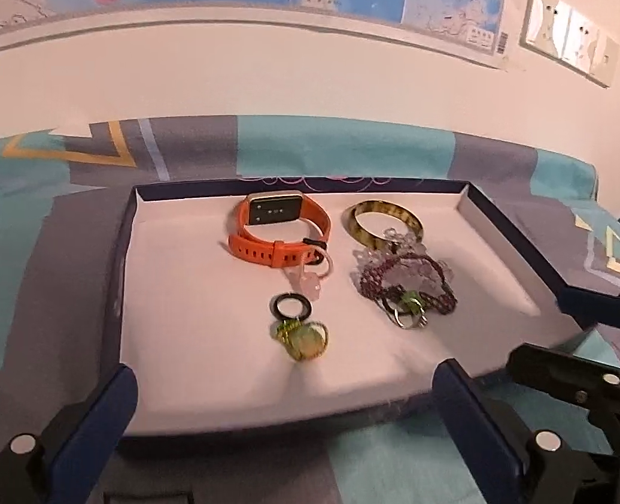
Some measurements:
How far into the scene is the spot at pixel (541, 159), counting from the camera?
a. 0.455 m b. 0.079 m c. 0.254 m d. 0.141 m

a

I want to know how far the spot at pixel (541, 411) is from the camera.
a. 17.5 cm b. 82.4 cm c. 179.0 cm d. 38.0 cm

a

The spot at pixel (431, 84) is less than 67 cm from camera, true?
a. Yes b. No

a

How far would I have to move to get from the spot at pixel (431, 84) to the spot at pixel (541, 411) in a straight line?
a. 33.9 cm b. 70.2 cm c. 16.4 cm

a

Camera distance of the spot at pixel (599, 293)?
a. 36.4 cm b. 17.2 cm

b

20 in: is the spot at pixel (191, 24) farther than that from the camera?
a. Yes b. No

b

